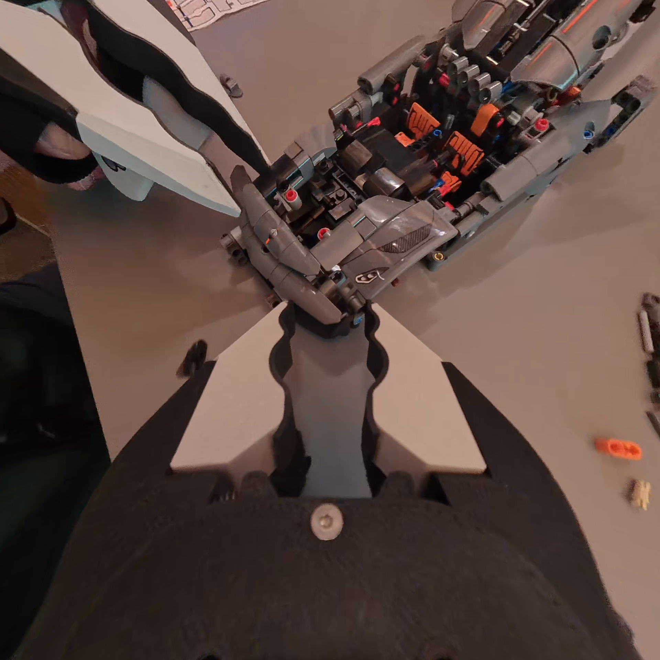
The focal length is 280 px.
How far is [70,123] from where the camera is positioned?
0.106 metres

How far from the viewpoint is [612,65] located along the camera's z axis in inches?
5.17

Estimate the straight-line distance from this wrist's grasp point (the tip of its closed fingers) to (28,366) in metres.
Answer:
0.214

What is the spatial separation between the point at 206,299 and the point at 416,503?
6.56 inches

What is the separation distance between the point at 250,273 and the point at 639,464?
24.0cm

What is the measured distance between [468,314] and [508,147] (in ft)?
0.300

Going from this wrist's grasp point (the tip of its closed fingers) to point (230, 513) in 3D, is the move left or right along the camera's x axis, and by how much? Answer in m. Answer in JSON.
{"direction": "left", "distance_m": 0.019}

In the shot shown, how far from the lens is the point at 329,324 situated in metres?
0.153

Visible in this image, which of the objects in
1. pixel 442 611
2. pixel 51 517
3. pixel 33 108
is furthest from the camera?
pixel 51 517

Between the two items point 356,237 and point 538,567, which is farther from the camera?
point 356,237

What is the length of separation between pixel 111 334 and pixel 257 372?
0.144 metres

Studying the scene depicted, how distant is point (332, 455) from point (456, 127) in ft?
0.643

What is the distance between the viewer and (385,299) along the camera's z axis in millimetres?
174

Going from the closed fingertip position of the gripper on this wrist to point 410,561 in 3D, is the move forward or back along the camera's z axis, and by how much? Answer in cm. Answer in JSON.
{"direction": "back", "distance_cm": 10.8}

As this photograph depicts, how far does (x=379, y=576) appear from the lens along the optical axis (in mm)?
43

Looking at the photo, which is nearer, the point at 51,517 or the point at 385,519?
the point at 385,519

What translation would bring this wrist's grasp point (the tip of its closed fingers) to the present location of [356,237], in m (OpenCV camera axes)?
(0.012, -0.031, -0.016)

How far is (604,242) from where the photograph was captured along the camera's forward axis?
178 millimetres

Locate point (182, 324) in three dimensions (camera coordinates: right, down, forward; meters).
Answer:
(-0.093, -0.003, 0.174)

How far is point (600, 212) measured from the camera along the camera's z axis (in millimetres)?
184

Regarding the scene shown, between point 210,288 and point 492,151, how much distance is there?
0.185m

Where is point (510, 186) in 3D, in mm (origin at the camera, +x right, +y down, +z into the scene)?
(91, -72, 139)

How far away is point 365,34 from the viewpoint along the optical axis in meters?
0.243

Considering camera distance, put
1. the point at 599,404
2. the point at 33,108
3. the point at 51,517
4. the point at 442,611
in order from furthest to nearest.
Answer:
the point at 51,517, the point at 599,404, the point at 33,108, the point at 442,611

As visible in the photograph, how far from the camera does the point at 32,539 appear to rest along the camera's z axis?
164 mm

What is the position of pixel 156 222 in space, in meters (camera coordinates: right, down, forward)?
(-0.123, -0.076, 0.197)

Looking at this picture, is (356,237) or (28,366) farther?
(28,366)
